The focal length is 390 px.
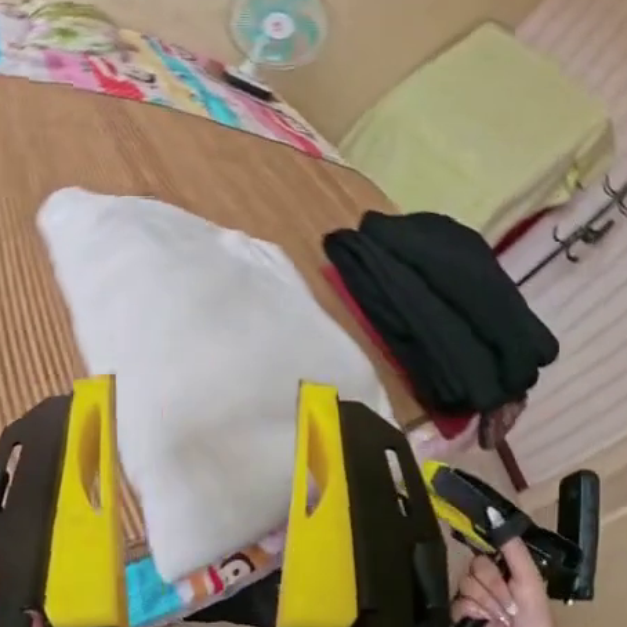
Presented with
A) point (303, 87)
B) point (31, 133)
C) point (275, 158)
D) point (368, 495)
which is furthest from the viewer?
point (303, 87)

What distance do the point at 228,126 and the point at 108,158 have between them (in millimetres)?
453

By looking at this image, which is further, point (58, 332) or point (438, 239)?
point (438, 239)

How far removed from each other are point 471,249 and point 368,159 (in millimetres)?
1633

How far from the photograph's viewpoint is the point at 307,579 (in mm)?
62

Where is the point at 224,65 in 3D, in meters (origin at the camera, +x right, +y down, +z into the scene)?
(-0.281, -0.972, 1.351)

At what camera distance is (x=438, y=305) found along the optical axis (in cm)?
52.4

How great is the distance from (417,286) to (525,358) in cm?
17.6

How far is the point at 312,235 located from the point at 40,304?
488 mm

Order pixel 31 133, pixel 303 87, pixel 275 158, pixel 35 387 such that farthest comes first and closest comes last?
pixel 303 87
pixel 275 158
pixel 31 133
pixel 35 387

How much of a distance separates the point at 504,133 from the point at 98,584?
2171mm

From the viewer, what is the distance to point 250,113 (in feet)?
3.337

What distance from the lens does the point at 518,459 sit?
2125mm

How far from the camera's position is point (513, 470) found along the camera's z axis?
83.72 inches

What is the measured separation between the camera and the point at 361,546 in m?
0.071

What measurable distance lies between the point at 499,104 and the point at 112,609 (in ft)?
7.419

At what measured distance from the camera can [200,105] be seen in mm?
839

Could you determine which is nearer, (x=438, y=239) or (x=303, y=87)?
(x=438, y=239)

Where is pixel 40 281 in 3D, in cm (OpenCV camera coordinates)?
(-21.0, -3.4, 25.7)

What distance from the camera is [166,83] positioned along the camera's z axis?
83.5 centimetres

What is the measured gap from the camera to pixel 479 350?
500mm

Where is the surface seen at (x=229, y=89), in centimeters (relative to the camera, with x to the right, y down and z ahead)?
(-21.9, -71.3, 112.4)

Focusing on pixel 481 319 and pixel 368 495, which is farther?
pixel 481 319
